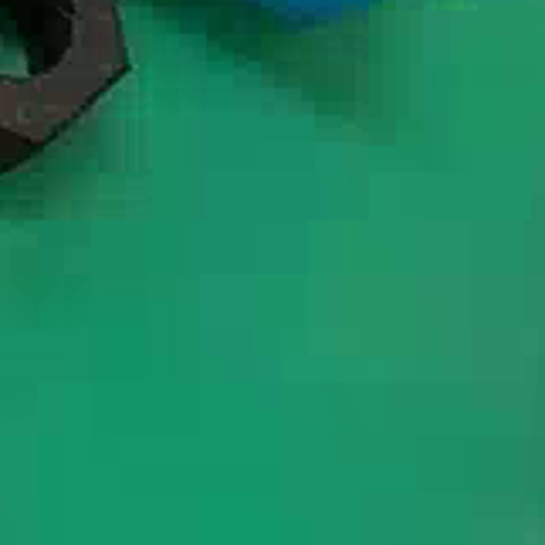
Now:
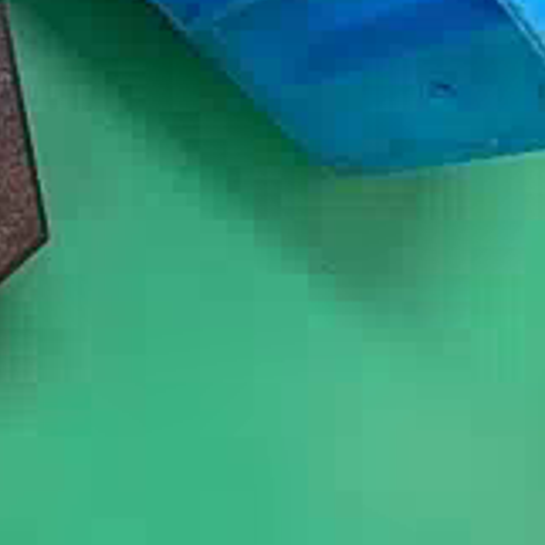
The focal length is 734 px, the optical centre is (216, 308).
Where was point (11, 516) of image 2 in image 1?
[133, 278]
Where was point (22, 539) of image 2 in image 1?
[142, 292]
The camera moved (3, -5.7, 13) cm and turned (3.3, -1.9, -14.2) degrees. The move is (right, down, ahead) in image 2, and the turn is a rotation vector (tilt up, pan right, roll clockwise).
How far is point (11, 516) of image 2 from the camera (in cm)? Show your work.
In image 1: (133, 278)
Lens distortion: small
With the camera's turn undone = (133, 278) rotated by (-3.3, 1.9, 14.2) degrees = (162, 304)
Parallax in y = 304 − 516 = -212 px
Pixels from centre = 304 − 308 = -4 px
Depth = (focal length × move down − pixels from centre × move ahead) ÷ parallax = (734 × (-5.7) − (-4) × 13) ÷ (-212) = (-4183.8 − (-52)) ÷ (-212) = -4131.8 ÷ (-212) = 19.5 cm
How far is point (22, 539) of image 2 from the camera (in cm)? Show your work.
In image 1: (142, 292)
Lens distortion: small
With the camera's turn undone = (142, 292) rotated by (-3.3, 1.9, 14.2) degrees = (167, 319)
Parallax in y = 319 − 539 = -220 px
Pixels from centre = 319 − 308 = 11 px
Depth = (focal length × move down − pixels from centre × move ahead) ÷ parallax = (734 × (-5.7) − 11 × 13) ÷ (-220) = (-4183.8 − 143) ÷ (-220) = -4326.8 ÷ (-220) = 19.7 cm
